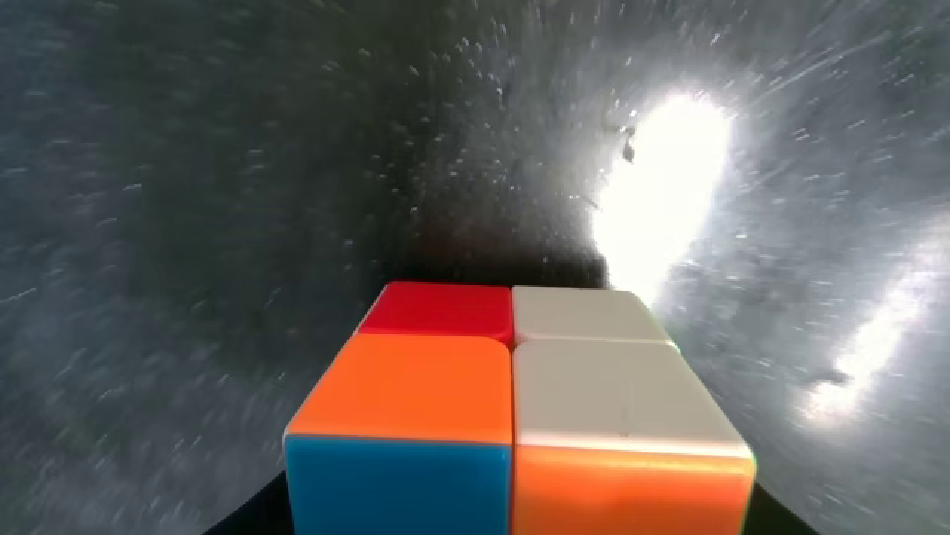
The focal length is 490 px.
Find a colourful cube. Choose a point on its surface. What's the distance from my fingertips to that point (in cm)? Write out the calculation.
Where the fingertips would meet: at (473, 421), depth ≈ 9.9 cm
Colourful cube: at (397, 437), depth ≈ 5.7 cm
Ahead = object depth − fingertip depth = 5.7 − 9.9 = -4.2 cm
Right of the fingertips ≈ -0.9 cm
Down from the fingertips ≈ -1.1 cm
Total distance = √(ahead² + right² + down²) = √((-4.2)² + (-0.9)² + (-1.1)²) = 4.4 cm
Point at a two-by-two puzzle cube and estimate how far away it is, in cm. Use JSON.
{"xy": [460, 437], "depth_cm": 5.7}
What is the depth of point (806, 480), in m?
0.121
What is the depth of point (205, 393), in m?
0.120
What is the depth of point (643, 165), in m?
0.101
